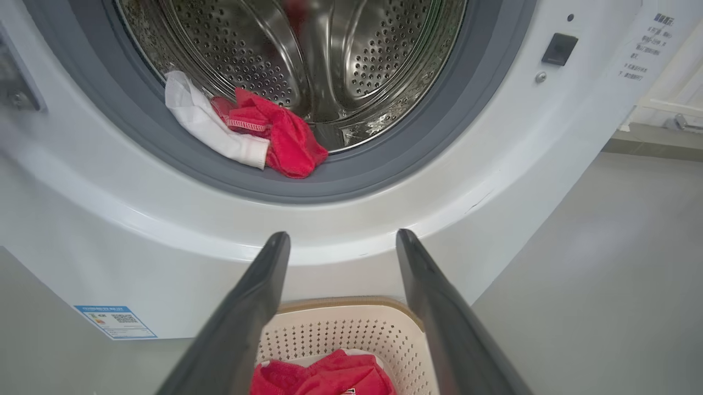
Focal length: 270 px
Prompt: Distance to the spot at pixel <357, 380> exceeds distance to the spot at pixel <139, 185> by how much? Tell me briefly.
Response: Something like 161 mm.

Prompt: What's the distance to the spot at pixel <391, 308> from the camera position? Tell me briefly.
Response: About 381 mm from the camera.

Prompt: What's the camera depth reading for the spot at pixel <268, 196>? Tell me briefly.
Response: Close to 276 mm.

